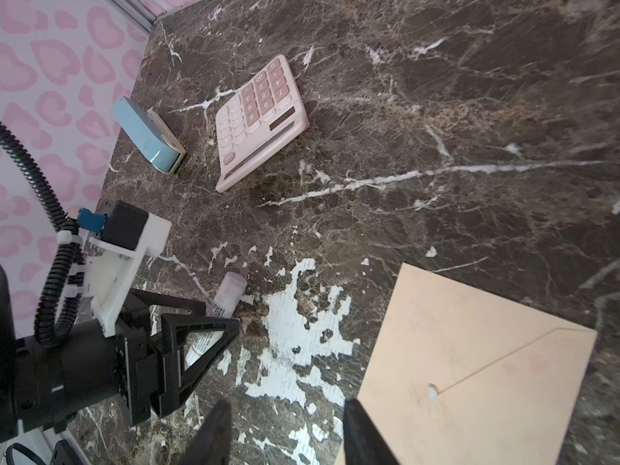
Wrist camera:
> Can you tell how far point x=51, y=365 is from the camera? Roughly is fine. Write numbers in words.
Seventeen centimetres.
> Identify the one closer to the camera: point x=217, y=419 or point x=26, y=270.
Point x=217, y=419.
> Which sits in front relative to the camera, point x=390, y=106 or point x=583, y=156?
Point x=583, y=156.
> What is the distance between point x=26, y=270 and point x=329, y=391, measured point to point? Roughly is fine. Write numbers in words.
Sixty-three centimetres.
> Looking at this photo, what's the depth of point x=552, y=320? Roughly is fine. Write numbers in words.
Nineteen centimetres.
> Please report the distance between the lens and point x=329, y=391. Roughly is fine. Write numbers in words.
Twenty-five centimetres.
